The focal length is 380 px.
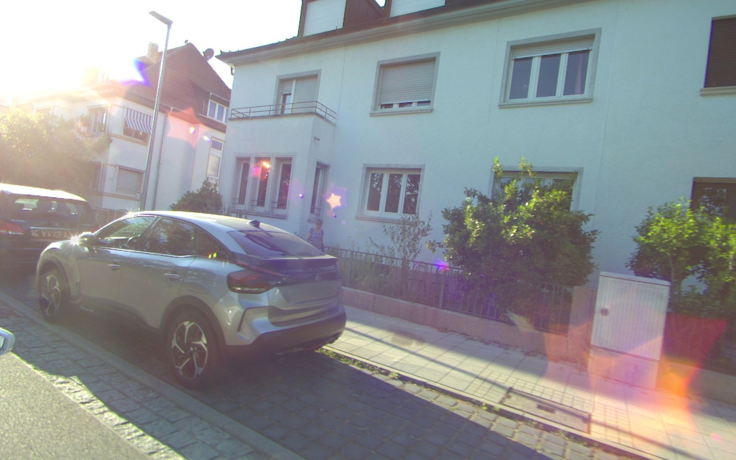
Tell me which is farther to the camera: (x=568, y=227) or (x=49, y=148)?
(x=49, y=148)

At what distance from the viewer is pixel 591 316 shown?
5.52 metres

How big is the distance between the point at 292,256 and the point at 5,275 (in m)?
6.80

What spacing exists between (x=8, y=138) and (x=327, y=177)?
18113mm

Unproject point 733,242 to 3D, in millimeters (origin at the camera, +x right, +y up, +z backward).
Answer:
(4705, -22, -4894)

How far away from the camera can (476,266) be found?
6332 millimetres

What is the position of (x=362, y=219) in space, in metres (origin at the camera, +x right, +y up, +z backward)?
(-0.22, 0.60, -11.23)

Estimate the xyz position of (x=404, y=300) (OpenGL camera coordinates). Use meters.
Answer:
(0.74, -1.21, -7.89)

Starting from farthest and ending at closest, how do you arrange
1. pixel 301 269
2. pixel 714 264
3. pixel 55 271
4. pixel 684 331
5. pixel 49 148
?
pixel 49 148 → pixel 714 264 → pixel 684 331 → pixel 55 271 → pixel 301 269

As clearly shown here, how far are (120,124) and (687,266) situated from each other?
2384 centimetres

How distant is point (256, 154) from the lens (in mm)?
12394

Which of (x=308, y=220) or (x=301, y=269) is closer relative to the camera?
(x=301, y=269)

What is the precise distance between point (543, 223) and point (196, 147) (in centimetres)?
2231

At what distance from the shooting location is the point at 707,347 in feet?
16.8

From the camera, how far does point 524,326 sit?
6.42 metres

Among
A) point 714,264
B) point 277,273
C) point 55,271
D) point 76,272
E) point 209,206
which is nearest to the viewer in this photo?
point 277,273

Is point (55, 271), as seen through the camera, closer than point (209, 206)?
Yes

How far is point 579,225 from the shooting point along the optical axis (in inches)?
274

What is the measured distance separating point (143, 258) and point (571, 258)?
19.5ft

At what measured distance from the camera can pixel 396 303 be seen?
23.4 ft

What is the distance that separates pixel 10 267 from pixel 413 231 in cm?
749

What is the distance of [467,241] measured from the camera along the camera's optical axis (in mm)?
6805

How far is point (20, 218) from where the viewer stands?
6.30 metres
